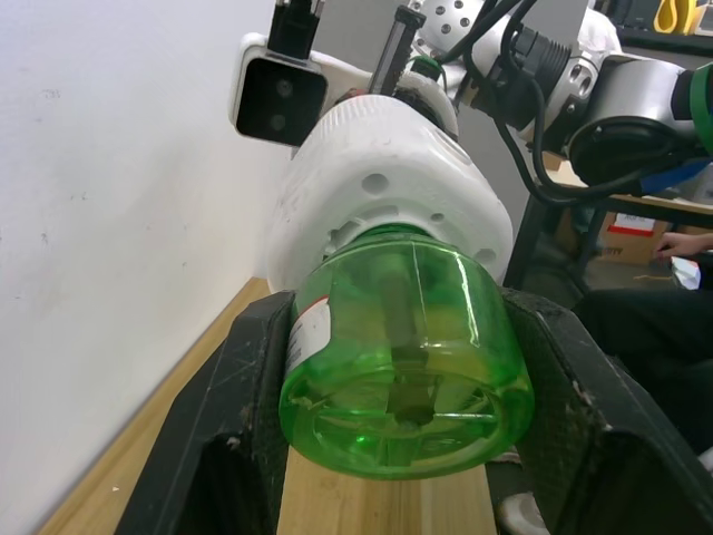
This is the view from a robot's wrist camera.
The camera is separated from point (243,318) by 3.1 inches.
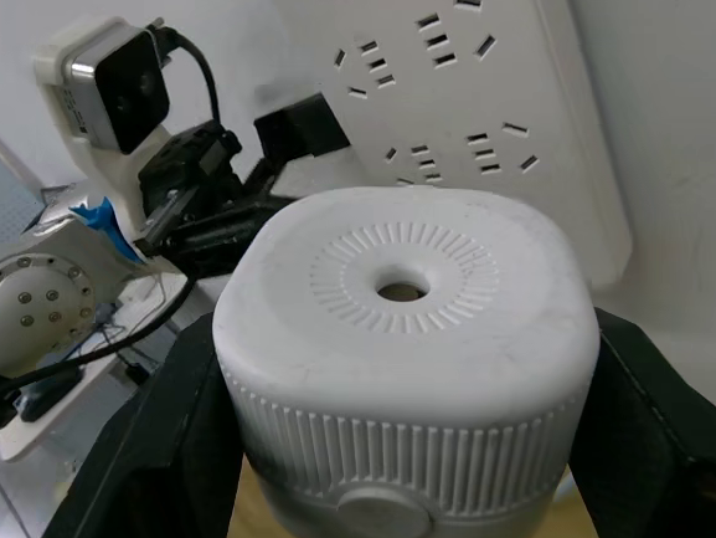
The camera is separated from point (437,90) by 6.3 inches.
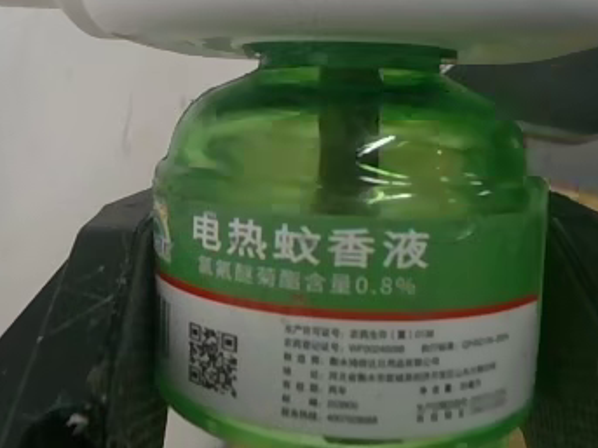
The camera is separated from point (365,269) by 2.4 inches.
